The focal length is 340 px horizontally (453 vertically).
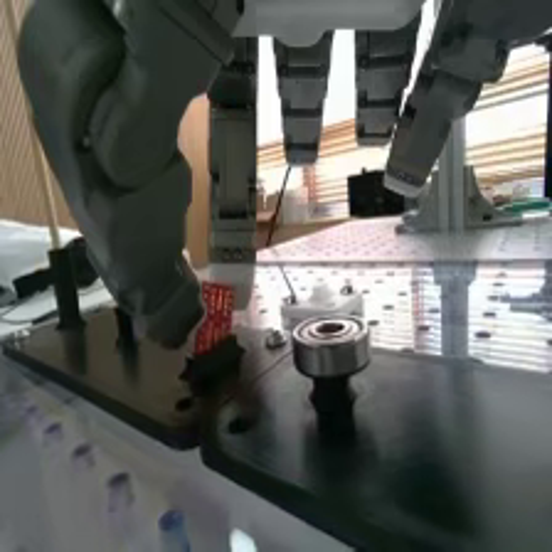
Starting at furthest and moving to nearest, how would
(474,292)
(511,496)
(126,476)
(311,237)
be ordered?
(311,237) → (474,292) → (126,476) → (511,496)

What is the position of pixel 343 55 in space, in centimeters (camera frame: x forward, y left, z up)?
(289.6, -55.4, 142.8)

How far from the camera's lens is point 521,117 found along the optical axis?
6.910 feet

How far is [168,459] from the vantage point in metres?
0.102

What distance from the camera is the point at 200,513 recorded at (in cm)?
8.2

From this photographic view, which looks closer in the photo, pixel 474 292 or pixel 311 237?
pixel 474 292

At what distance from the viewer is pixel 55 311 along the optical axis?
24.47 inches

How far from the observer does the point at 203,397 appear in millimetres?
118

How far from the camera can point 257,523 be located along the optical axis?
7.7 centimetres

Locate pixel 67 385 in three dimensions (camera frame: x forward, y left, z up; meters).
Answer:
(0.155, 0.098, -0.039)

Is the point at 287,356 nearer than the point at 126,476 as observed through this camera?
No

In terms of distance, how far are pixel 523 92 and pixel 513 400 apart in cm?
260.8

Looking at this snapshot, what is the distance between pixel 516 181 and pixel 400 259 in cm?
227.6

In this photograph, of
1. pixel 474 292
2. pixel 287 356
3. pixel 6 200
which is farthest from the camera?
pixel 6 200

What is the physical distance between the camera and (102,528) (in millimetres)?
82

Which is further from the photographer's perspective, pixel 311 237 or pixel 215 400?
pixel 311 237

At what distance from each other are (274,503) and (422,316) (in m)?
0.125

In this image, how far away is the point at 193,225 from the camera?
3307 millimetres

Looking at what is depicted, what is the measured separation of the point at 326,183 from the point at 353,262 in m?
2.787

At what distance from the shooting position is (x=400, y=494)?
2.75 inches

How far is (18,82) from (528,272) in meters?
2.700

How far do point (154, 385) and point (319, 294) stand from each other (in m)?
0.109

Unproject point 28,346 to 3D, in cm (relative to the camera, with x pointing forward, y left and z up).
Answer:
(20.5, 15.4, -3.3)
